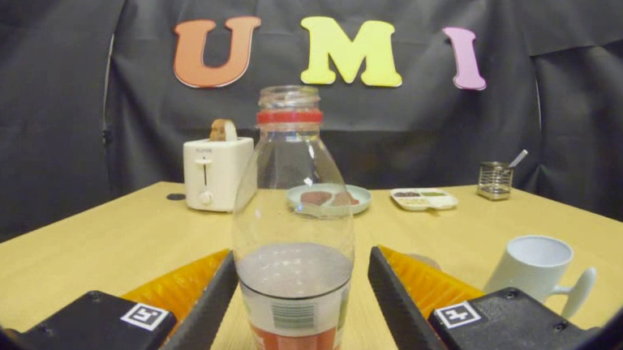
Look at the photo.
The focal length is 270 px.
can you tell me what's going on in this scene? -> a gripper with orange fingers is positioned around a clear plastic bottle at a light wooden table. further back there's a white toaster with bread in it, a plate, a divided tray with food and a small wire container, with a white mug off to the right. colorful letters hang on a dark backdrop behind everything.
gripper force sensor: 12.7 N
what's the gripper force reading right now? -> the gripper force sensor reads 12.7 N.
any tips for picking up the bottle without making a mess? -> keep it upright, grip gently, it's open
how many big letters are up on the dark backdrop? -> there are three letters on the backdrop.
What's the distance to the table at (98, 246) from the camera position, in centimetres? -> 29.6 centimetres
Point (199, 129) and the table at (98, 246): distance, in centimetres? -> 55.9 centimetres
